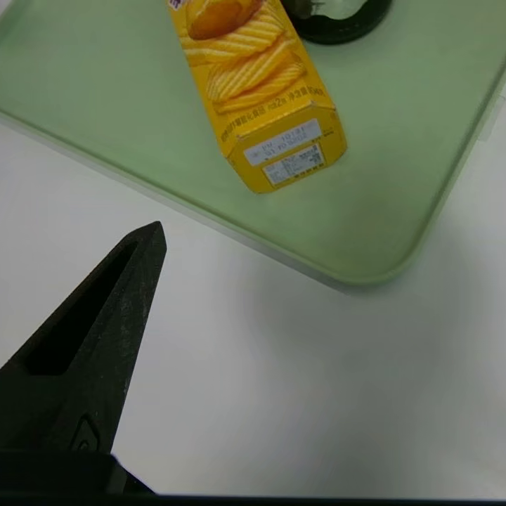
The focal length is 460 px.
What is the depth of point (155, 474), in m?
0.244
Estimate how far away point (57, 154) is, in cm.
32.5
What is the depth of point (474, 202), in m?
0.246
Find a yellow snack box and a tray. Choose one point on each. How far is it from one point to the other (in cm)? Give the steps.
Yellow snack box: at (264, 95), depth ≈ 22.0 cm
Tray: at (77, 69), depth ≈ 34.0 cm
Difference across the image ≈ 16.2 cm
Depth difference = 34.0 − 22.0 = 12.0 cm
Total distance = √(difference across the image² + depth difference²) = √(16.2² + 12.0²) = 20.2 cm
